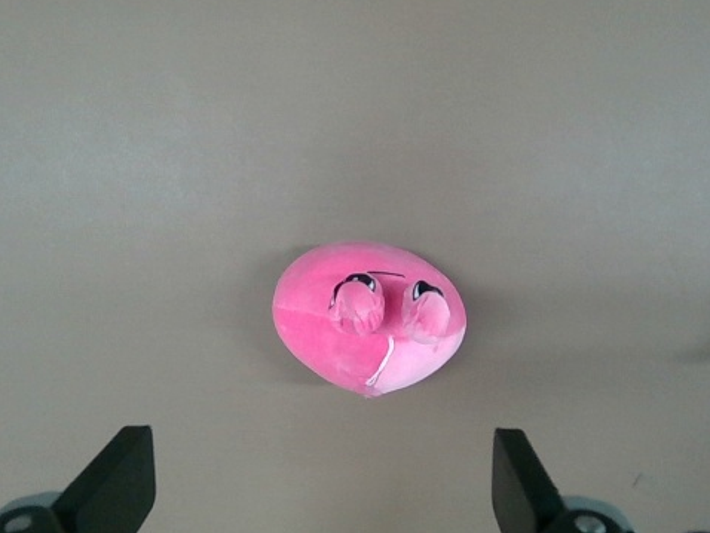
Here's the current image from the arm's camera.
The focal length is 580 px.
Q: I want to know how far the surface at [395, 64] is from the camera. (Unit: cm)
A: Approximately 63.3 centimeters.
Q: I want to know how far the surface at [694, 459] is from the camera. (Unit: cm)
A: Approximately 68.1 centimeters.
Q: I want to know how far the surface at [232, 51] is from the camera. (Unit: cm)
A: Approximately 62.4 centimeters.
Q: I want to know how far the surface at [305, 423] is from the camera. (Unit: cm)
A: Approximately 66.0 centimeters.
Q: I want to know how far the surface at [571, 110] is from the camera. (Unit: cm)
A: Approximately 64.4 centimeters.
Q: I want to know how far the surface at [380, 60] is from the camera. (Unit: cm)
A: Approximately 63.2 centimeters.
